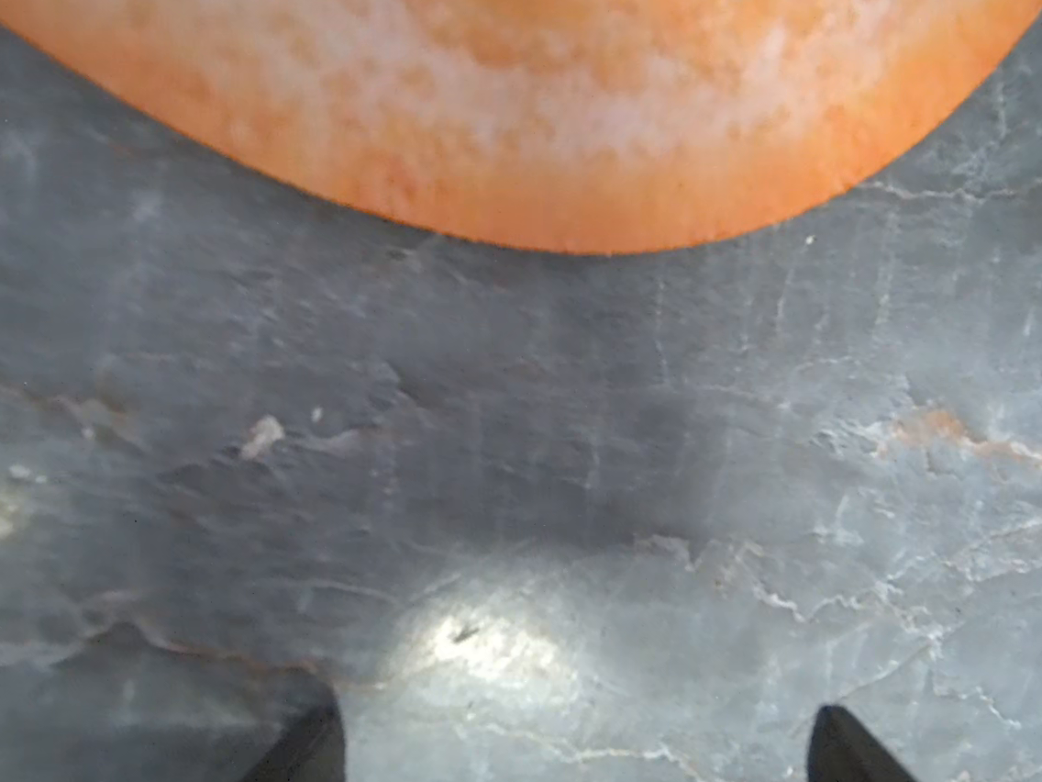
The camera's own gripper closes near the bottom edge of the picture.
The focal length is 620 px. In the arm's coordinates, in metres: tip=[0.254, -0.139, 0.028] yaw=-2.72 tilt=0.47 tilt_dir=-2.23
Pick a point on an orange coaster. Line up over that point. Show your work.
Orange coaster: pixel (525, 50)
Going straight down, the gripper lands at: (521, 683)
Gap right in the picture ≈ -0.001 m
Gap up in the picture ≈ 0.093 m
Picture right, in the arm's axes = (cos(yaw), sin(yaw)) = (cos(-2.72), sin(-2.72)) = (-0.912, -0.409)
Picture up, in the arm's axes = (-sin(yaw), cos(yaw)) = (0.409, -0.912)
Move = gap right × picture right + gap up × picture up = -0.001 × (-0.912, -0.409) + 0.093 × (0.409, -0.912) = (0.039, -0.084) m
Target = tip + move = (0.254, -0.139) + (0.039, -0.084) = (0.293, -0.223) m
Length of the move = √(0.039² + (-0.084)²) = 0.093 m
Lined up already (within 0.02 m)? 0.093 ≥ 0.02, so no
